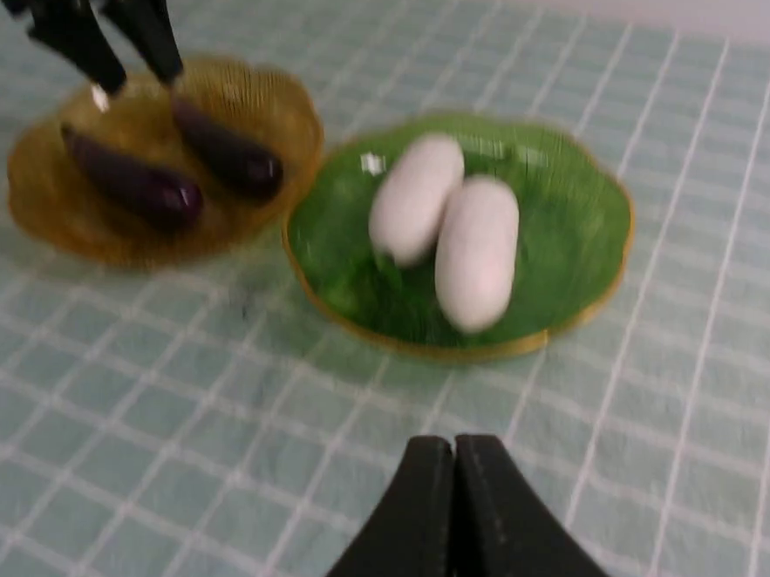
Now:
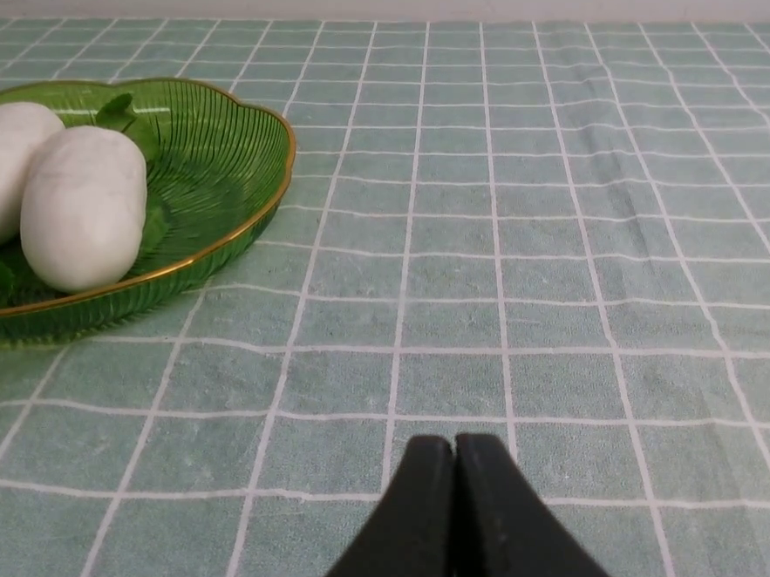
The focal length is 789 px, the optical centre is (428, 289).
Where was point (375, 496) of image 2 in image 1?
[644, 563]
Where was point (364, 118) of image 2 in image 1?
[694, 174]
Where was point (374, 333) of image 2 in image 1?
[665, 422]
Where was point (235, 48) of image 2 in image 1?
[595, 62]
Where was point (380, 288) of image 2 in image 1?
[676, 379]
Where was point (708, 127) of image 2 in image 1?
out of view
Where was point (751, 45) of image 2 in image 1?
out of view
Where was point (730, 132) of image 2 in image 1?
out of view
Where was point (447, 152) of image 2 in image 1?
[763, 237]
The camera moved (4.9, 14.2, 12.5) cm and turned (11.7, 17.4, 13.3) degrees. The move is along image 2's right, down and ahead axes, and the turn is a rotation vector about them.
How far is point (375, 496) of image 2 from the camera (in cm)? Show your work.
Match in image 1: (644, 563)
Lens distortion: small
With the camera's turn undone = (644, 563) rotated by (-11.7, -17.4, -13.3) degrees = (487, 706)
Shift in y = 706 - 496 = 210 px
Pixels from centre = 706 - 289 = 417 px
Depth = (focal length * move down - pixels from centre * move ahead) / shift = (789 * 14.2 - 417 * 12.5) / 210 = (11203.8 - 5212.5) / 210 = 5991.3 / 210 = 28.5 cm
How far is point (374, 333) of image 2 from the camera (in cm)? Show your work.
Match in image 1: (665, 422)
Lens distortion: small
With the camera's turn undone = (665, 422) rotated by (-11.7, -17.4, -13.3) degrees = (468, 553)
Shift in y = 553 - 333 = 220 px
Pixels from centre = 553 - 289 = 264 px
Depth = (focal length * move down - pixels from centre * move ahead) / shift = (789 * 14.2 - 264 * 12.5) / 220 = (11203.8 - 3300) / 220 = 7903.8 / 220 = 35.9 cm
